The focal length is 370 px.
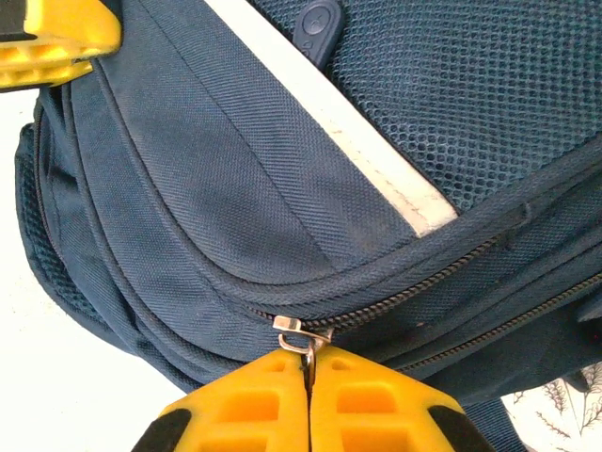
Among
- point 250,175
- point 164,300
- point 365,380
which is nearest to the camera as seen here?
point 365,380

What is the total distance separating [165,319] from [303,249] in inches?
2.51

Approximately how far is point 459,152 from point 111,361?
0.792ft

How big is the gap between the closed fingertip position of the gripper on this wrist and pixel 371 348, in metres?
0.02

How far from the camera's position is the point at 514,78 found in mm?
83

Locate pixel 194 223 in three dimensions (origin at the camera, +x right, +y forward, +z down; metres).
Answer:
(-0.032, 0.106, -0.001)

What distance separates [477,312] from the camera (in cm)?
10.4

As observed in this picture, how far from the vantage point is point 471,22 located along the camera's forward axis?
87mm

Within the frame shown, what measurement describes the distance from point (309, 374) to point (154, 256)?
0.08m

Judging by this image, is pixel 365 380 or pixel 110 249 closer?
pixel 365 380

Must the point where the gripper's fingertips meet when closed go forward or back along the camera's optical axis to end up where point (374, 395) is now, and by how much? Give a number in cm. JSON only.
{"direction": "back", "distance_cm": 2.2}

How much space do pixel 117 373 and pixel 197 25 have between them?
0.21 m

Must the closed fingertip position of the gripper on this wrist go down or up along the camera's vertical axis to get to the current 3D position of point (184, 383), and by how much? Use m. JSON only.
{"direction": "down", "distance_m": 0.027}

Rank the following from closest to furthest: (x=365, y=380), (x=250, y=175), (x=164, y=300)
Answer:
(x=365, y=380) → (x=250, y=175) → (x=164, y=300)

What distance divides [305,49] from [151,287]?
9.3 centimetres

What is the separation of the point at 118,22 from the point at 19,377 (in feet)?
0.77

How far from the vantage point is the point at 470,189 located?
0.258 feet

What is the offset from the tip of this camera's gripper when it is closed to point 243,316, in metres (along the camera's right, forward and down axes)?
(-0.018, 0.011, -0.010)

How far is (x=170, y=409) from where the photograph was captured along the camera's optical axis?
0.06 metres

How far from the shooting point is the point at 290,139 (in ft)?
0.32

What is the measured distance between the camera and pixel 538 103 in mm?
80

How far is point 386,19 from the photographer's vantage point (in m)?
0.10

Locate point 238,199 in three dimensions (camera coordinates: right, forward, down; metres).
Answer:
(-0.018, 0.102, -0.007)

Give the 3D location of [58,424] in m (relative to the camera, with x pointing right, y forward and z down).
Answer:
(-0.155, 0.230, 0.126)

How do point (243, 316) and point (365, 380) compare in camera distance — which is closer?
point (365, 380)

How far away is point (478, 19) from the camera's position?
0.286ft
